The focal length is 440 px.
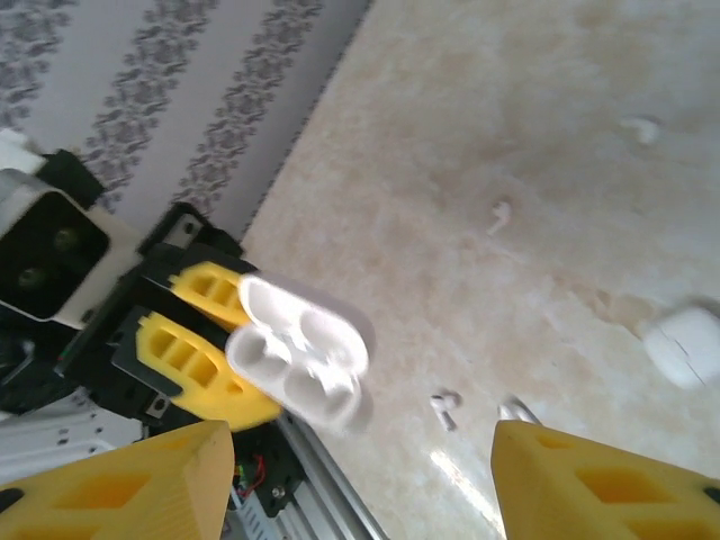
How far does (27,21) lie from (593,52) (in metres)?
0.602

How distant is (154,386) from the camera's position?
0.168 metres

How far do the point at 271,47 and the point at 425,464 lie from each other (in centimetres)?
60.7

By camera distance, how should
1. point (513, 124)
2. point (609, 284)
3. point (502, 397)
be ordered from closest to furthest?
point (609, 284) → point (502, 397) → point (513, 124)

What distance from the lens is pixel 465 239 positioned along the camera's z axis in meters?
0.430

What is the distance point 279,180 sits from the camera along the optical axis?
0.684 m

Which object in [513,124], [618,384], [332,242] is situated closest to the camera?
[618,384]

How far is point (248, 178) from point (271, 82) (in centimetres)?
15.5

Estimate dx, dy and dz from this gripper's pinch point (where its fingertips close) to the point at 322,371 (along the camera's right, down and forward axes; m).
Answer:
(-0.014, -0.002, 0.058)

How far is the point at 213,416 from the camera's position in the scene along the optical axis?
16.5cm

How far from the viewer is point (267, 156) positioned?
73.8 cm

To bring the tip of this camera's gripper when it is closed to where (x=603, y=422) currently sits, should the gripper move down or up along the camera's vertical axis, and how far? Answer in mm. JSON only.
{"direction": "down", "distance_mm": 69}

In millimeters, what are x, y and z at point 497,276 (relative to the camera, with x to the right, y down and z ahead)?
(123, 1, 396)

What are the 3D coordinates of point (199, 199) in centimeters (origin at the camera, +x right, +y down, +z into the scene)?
(-25.8, -12.0, 70.8)

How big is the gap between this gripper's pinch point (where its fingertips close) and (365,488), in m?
0.378

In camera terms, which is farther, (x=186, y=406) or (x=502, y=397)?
(x=502, y=397)

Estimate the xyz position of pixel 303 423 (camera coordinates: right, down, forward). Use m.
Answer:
(-0.066, 0.173, 0.513)

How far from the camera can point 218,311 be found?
180 millimetres

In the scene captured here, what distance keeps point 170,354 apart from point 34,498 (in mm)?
115

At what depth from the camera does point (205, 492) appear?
0.079m

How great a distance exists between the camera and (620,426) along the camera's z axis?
304mm

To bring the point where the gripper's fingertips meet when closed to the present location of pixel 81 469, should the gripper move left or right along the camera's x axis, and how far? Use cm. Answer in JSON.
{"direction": "left", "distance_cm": 4.5}

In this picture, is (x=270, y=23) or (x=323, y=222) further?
(x=270, y=23)

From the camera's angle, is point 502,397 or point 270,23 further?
point 270,23

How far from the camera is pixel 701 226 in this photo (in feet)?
0.995

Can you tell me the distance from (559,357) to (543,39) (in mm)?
308

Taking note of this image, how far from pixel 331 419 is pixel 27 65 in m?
0.609
